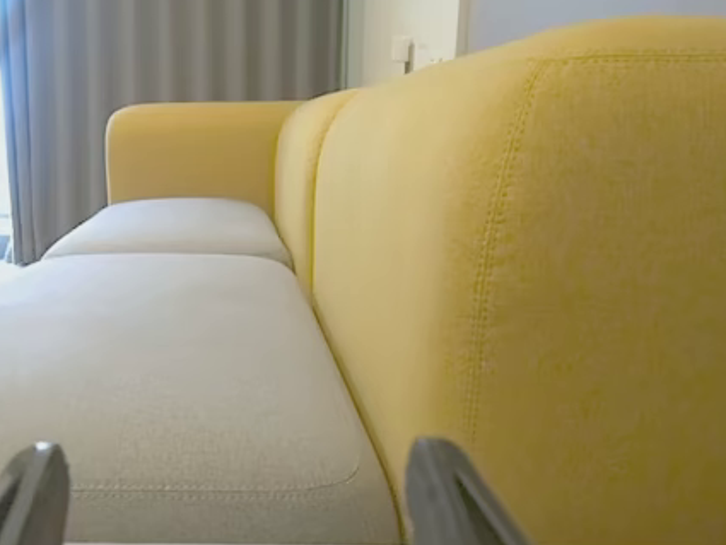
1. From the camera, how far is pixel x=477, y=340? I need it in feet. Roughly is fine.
2 feet
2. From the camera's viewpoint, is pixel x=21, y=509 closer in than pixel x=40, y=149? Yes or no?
yes
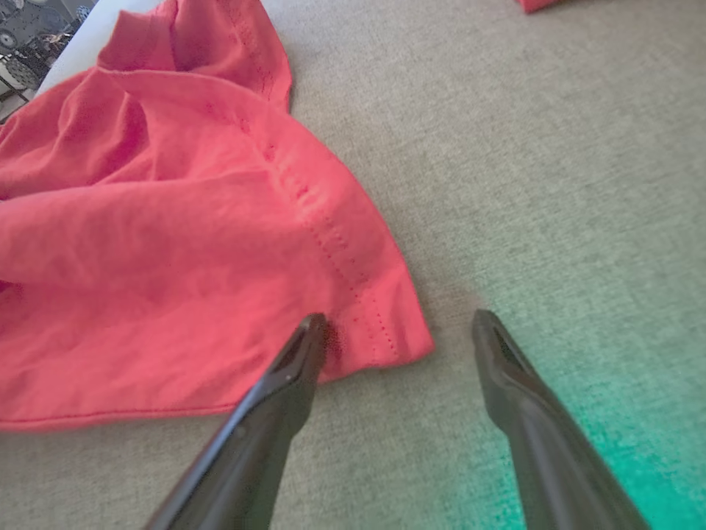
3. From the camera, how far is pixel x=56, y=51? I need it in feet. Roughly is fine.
9 feet
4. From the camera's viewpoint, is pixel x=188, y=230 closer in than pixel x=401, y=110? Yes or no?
yes
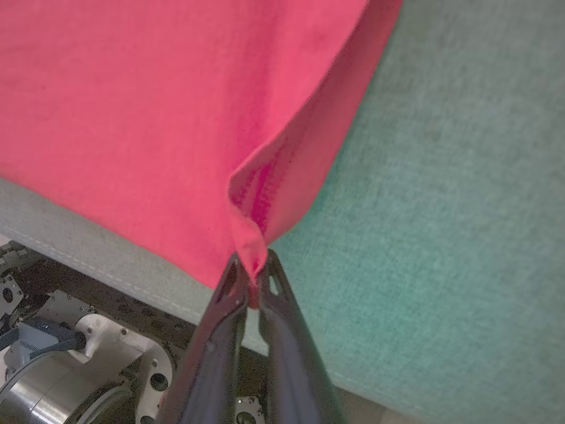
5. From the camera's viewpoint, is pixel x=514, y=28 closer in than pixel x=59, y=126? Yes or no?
yes
